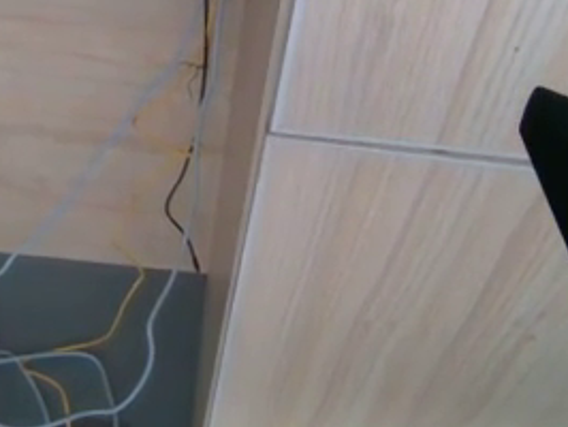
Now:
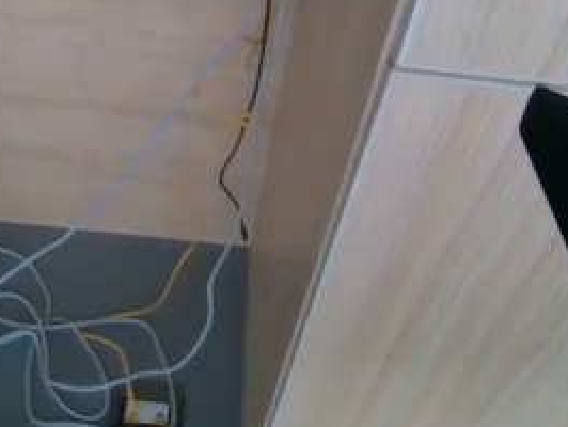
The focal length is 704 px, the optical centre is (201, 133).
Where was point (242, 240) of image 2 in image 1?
[194, 268]
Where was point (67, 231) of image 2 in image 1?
[13, 257]
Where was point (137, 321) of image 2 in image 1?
[85, 354]
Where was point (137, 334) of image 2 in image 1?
[85, 368]
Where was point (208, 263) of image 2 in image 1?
[152, 295]
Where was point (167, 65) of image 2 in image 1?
[108, 90]
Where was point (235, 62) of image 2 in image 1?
[179, 88]
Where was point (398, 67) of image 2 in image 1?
[273, 132]
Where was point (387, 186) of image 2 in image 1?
[281, 255]
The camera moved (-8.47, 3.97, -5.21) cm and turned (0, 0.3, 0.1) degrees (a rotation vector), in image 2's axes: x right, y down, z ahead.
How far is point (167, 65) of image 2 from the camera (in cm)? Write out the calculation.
Match in image 1: (108, 90)
Lens distortion: small
With the camera's turn undone = (108, 90) rotated by (0, -0.3, -0.1) degrees = (104, 90)
Parallax in x = 104 − 167 = -63 px
Pixels from centre = 104 − 201 = -97 px
Depth = (focal length × move right − pixels from centre × move ahead) ÷ parallax = (704 × (-8.47) − (-97) × (-5.21)) ÷ (-63) = (-5962.88 − 505.37) ÷ (-63) = -6468.25 ÷ (-63) = 102.7 cm
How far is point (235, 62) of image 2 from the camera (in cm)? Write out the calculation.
Match in image 1: (179, 88)
Lens distortion: small
With the camera's turn undone = (179, 88) rotated by (0, -0.3, -0.1) degrees = (175, 88)
Parallax in x = 175 − 235 = -60 px
Pixels from centre = 175 − 201 = -26 px
Depth = (focal length × move right − pixels from centre × move ahead) ÷ parallax = (704 × (-8.47) − (-26) × (-5.21)) ÷ (-60) = (-5962.88 − 135.46) ÷ (-60) = -6098.34 ÷ (-60) = 101.6 cm
